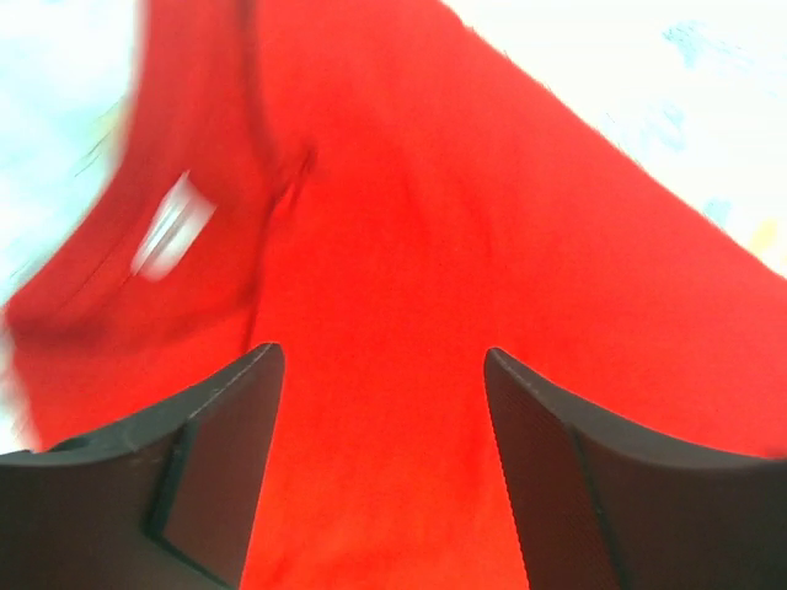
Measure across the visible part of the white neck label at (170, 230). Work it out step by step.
Actual size: about 4.3 cm
Endpoints: (139, 275), (198, 192)
Size in the image = sqrt((198 - 139)^2 + (275 - 192)^2) = 102 px
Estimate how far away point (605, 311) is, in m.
0.294
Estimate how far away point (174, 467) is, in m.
0.076
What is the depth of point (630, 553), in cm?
6.2
